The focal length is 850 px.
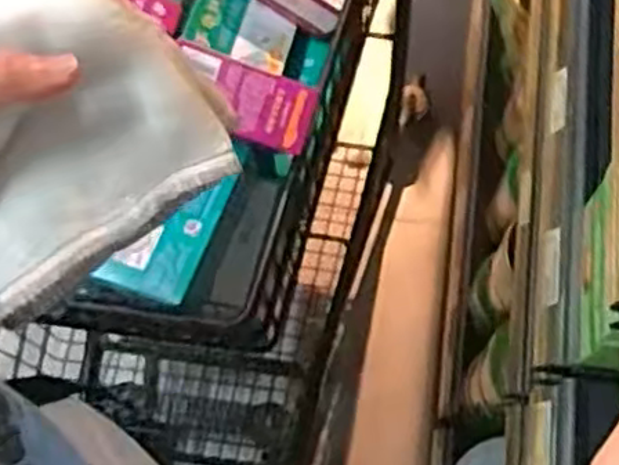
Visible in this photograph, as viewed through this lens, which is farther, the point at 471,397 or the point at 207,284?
the point at 471,397

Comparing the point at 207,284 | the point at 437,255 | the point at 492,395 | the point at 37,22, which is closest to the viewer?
the point at 37,22

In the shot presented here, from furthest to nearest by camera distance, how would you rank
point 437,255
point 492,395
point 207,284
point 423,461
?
1. point 437,255
2. point 423,461
3. point 492,395
4. point 207,284

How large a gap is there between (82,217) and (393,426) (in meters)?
1.163

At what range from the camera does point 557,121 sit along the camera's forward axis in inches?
31.58

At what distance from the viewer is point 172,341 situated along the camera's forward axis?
132.3 centimetres

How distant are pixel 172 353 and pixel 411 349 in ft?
1.394

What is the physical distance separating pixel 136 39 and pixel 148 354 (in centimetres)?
101.2

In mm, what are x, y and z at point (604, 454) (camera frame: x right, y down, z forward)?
(119, 90, 340)

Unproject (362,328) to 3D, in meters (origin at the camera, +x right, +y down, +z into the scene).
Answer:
(0.104, 0.183, 1.649)

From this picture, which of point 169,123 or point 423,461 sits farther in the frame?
point 423,461

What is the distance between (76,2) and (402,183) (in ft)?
4.476

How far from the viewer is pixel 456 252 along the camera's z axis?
147.6cm

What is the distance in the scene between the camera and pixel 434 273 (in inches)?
60.99

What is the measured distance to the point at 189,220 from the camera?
591 millimetres

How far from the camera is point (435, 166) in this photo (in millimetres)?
1648

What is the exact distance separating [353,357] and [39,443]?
1162 mm

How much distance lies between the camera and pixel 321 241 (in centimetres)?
130.6

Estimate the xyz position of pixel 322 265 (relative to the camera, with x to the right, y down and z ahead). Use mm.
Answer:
(21, 48, 1297)

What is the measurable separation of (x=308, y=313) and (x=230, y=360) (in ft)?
0.493

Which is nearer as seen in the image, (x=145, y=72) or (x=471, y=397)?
(x=145, y=72)

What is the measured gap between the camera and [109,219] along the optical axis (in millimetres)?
385

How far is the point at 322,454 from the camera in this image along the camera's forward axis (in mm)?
1504
